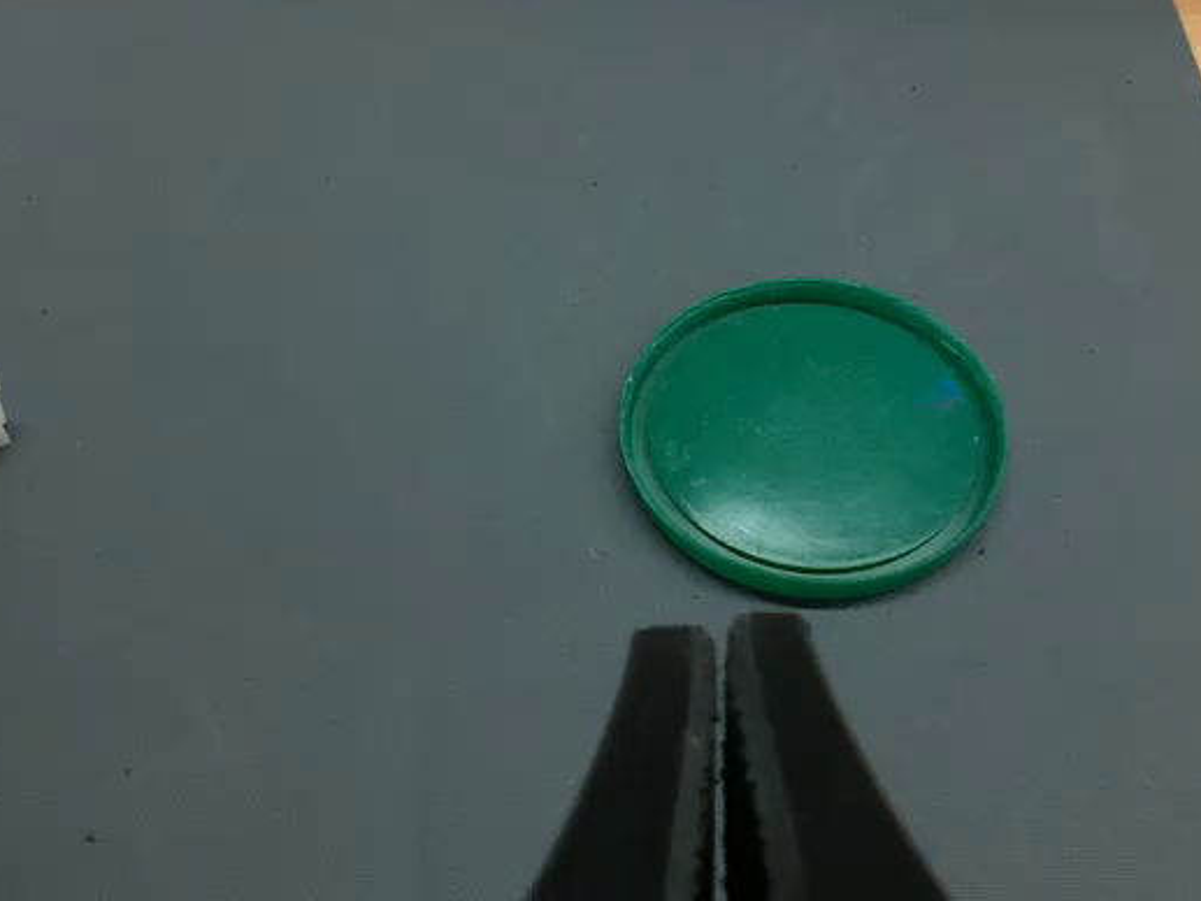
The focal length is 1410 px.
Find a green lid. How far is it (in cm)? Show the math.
Pixel: (816, 447)
Endpoints: (621, 440), (1004, 440)
Size in the image = 1004 - 621 = 383 px
Physical size ~ 8.4 cm
Distance from the camera = focal length * physical size / size in the image = 1410 * 8.4 / 383 = 30.9 cm
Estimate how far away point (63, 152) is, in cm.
39.9
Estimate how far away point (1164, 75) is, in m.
0.393
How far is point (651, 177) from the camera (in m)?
0.380
